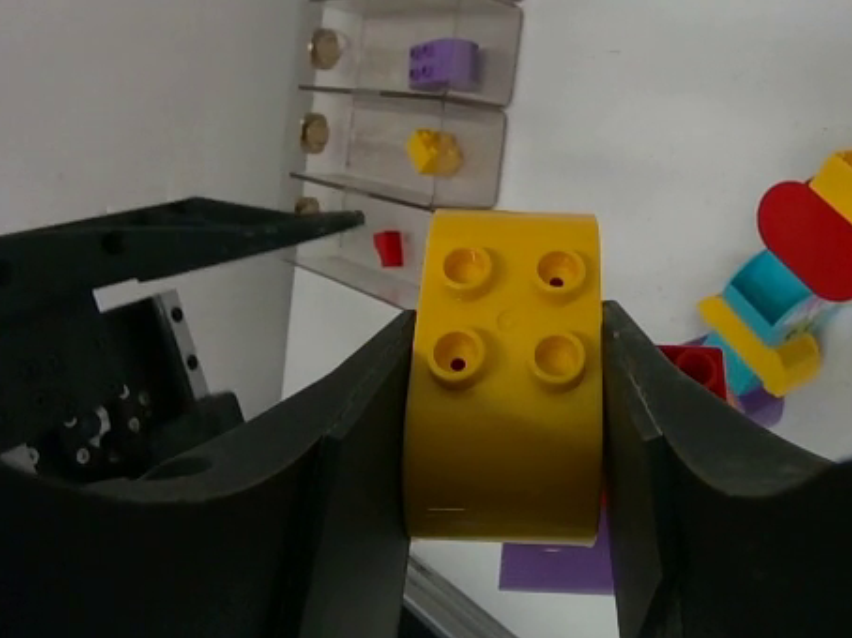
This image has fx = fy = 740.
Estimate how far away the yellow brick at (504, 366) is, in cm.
12.8
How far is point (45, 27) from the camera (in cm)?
66.8
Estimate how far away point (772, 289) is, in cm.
34.5
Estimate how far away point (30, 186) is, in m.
0.676
